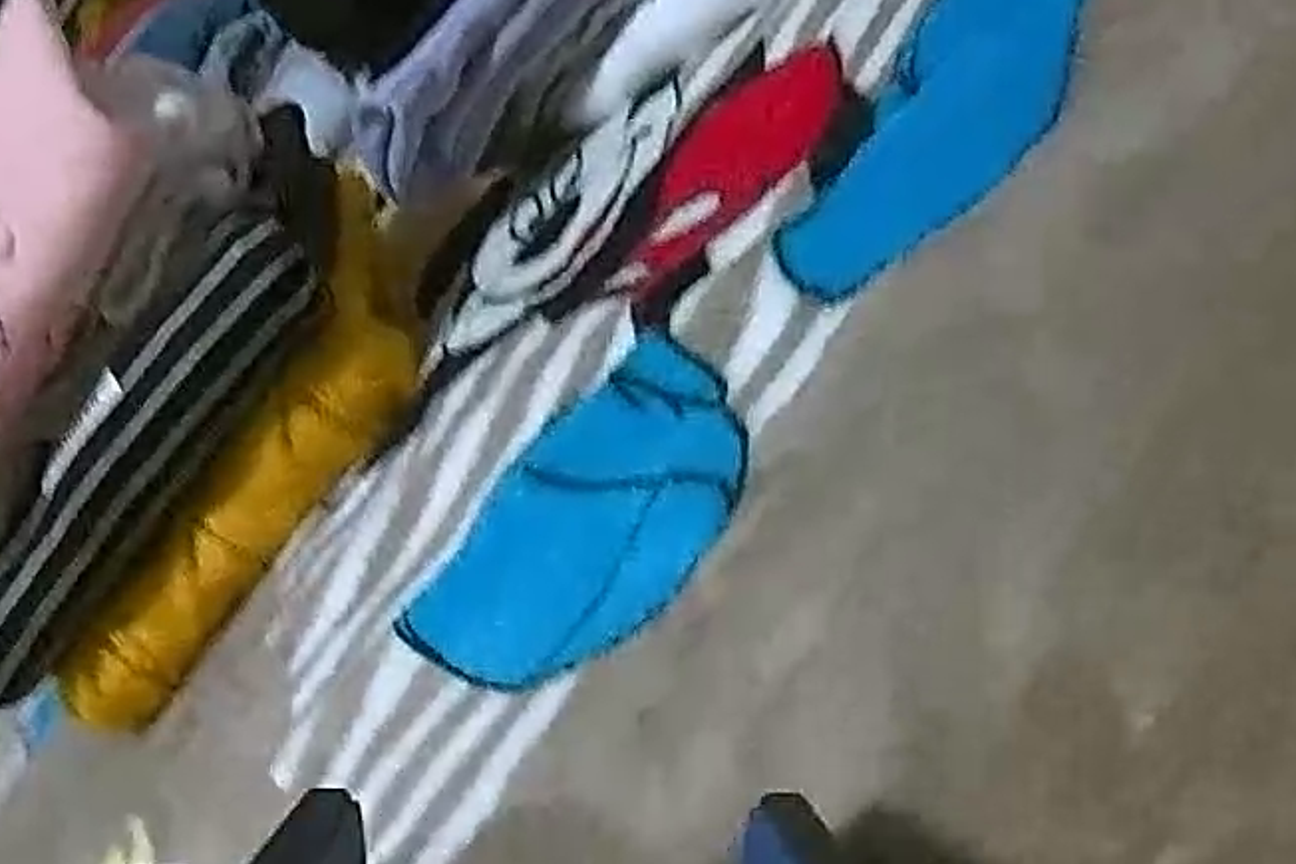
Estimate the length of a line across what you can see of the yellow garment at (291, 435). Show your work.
Real size ≈ 18.8 cm
Edge pixels: (125, 730), (386, 268)
Size in the image = √((386 - 125)² + (730 - 268)²) = 531 px
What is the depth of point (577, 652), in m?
0.257
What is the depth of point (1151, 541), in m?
0.150
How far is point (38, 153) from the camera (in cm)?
44.2
